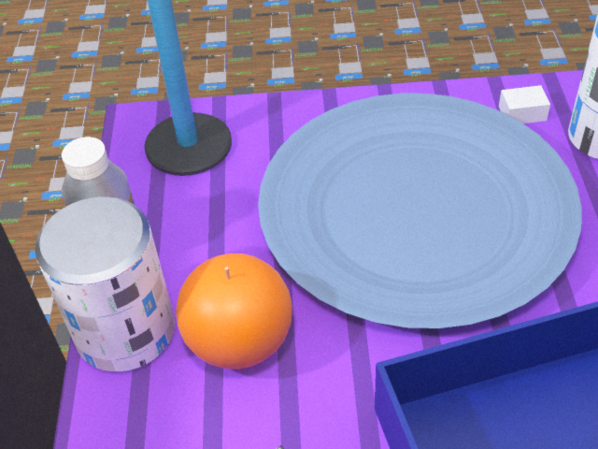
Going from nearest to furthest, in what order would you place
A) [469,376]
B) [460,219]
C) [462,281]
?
[469,376] → [462,281] → [460,219]

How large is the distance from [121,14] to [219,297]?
1.77 m

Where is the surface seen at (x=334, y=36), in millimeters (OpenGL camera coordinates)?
(86, 462, -2061)

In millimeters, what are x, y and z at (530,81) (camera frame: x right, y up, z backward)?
(217, 133, -787)

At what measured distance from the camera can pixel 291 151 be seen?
71.5 centimetres

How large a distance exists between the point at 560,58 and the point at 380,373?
161.7cm

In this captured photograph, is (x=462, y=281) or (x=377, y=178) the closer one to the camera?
(x=462, y=281)

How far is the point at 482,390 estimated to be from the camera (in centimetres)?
57.1

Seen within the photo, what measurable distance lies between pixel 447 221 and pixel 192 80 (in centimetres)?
139.3

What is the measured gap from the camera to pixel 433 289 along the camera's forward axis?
24.55 inches

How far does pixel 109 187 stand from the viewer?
599mm

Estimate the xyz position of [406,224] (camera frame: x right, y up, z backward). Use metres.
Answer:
(0.086, 0.000, -0.671)

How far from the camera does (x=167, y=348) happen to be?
0.61m

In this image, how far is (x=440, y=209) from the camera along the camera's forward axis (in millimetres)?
681

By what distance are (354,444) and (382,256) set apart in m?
0.16

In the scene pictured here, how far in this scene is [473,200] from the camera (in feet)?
2.25

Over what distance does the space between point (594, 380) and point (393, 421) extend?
15.4cm

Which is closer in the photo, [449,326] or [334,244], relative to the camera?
[449,326]

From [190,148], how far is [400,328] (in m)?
0.26

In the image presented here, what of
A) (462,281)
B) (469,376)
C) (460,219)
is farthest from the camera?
(460,219)

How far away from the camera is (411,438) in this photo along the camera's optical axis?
0.49 metres

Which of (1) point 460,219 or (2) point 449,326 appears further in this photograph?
(1) point 460,219

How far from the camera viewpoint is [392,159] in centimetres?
72.1
